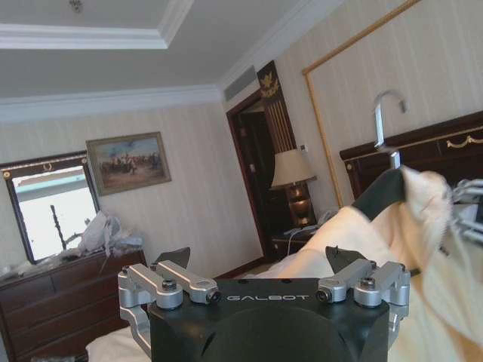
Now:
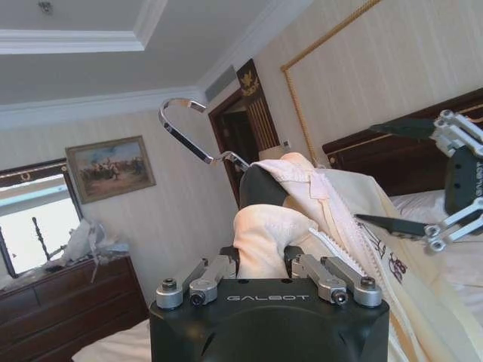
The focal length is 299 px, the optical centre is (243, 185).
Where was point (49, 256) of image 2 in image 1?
[64, 243]
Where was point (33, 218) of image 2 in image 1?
[51, 206]
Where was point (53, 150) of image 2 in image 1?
[75, 142]
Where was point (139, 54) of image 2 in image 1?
[162, 52]
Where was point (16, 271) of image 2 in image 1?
[35, 258]
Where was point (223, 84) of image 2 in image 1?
[242, 84]
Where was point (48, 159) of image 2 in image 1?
[69, 151]
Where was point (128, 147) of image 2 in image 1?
[146, 142]
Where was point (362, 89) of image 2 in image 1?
[384, 97]
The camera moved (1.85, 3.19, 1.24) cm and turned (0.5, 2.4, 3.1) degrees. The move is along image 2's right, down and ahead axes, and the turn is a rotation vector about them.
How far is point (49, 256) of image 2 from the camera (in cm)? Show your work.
In image 1: (64, 243)
Lens distortion: small
Without the rotation = (64, 243) rotated by (-0.5, -2.4, -3.1) degrees = (50, 258)
Parallax in y = 258 - 256 = 2 px, too small to triangulate
Depth by eye ≈ 279.1 cm
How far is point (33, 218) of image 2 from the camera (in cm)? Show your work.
In image 1: (51, 206)
Lens distortion: small
Without the rotation = (51, 206) rotated by (-0.5, -2.4, -3.1) degrees = (34, 220)
Parallax in y = 220 - 218 = 2 px, too small to triangulate
Depth by eye ≈ 277.6 cm
